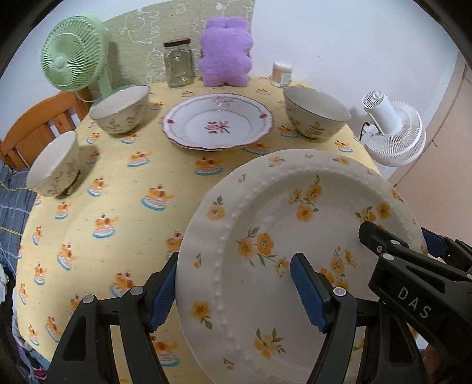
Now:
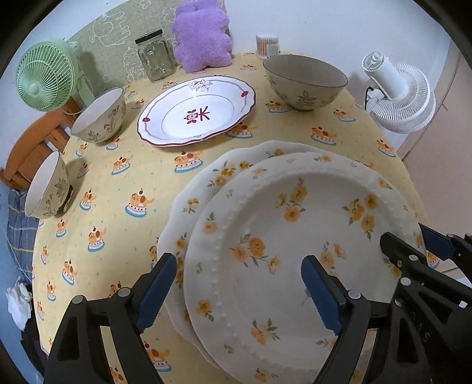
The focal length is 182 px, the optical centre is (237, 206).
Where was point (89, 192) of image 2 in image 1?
[100, 179]
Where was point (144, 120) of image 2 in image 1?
[168, 121]
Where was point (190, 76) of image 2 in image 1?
[209, 90]
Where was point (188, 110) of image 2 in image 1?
[209, 121]
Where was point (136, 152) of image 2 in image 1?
[155, 150]
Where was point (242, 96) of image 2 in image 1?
[261, 118]
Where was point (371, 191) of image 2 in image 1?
moved
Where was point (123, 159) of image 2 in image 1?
[141, 154]
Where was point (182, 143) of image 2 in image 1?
[209, 148]
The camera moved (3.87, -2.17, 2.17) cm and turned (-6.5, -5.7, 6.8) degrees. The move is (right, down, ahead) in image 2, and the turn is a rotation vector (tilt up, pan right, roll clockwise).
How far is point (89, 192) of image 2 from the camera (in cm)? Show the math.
Match in image 1: (100, 179)
Lens distortion: too large to triangulate
Depth ≈ 21.9 cm
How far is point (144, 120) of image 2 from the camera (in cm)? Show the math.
Match in image 1: (168, 121)
Lens distortion: too large to triangulate
Depth ≈ 22.5 cm
